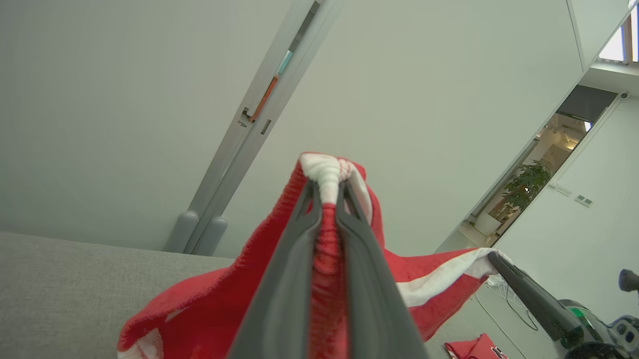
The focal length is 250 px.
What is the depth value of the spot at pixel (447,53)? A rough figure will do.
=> 24 inches.
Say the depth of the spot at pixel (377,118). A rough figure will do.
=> 24 inches.
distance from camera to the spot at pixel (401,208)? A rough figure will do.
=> 33 inches.
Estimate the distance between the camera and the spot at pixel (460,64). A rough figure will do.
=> 25 inches.
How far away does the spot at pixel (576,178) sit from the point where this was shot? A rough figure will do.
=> 109 inches.
